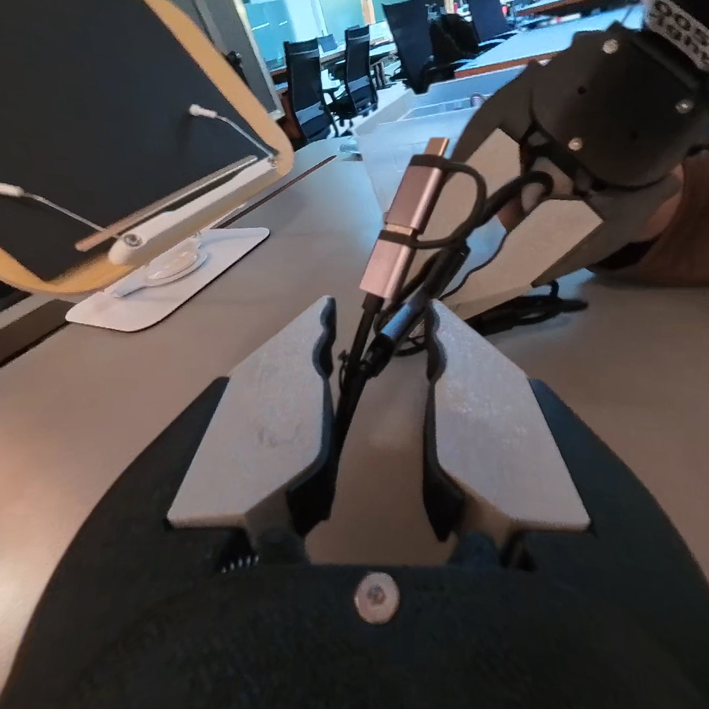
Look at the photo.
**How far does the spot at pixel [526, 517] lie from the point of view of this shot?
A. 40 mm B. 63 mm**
B.

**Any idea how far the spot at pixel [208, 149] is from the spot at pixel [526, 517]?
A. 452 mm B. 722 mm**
A.

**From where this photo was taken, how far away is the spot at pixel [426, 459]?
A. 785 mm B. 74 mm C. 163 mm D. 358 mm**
B.

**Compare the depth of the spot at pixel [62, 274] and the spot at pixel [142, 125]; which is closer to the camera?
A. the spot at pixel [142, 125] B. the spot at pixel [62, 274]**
B.

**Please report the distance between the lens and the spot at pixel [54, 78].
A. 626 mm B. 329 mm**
B.

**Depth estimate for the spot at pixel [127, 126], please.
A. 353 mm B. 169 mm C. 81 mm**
A.

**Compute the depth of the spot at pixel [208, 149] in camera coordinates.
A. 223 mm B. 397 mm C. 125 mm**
B.

